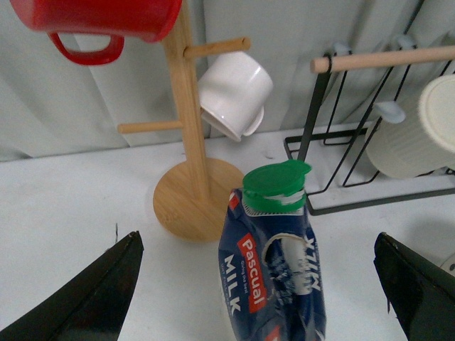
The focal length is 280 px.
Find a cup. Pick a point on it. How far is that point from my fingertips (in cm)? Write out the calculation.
Where the fingertips would meet: pixel (252, 234), depth ≈ 10.2 cm
Cup: pixel (236, 85), depth ≈ 26.3 cm
Ahead = object depth - fingertip depth = 26.3 - 10.2 = 16.1 cm
Right of the fingertips ≈ -0.1 cm
Down from the fingertips ≈ -10.4 cm
Straight-line distance = sqrt(ahead^2 + right^2 + down^2) = sqrt(16.1^2 + (-0.1)^2 + (-10.4)^2) = 19.2 cm
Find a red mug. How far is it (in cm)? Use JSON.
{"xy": [146, 19], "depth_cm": 15.3}
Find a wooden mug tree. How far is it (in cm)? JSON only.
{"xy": [192, 193], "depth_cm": 36.7}
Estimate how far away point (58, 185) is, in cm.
39.7
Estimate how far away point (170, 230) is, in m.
0.337
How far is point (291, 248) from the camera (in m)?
0.116
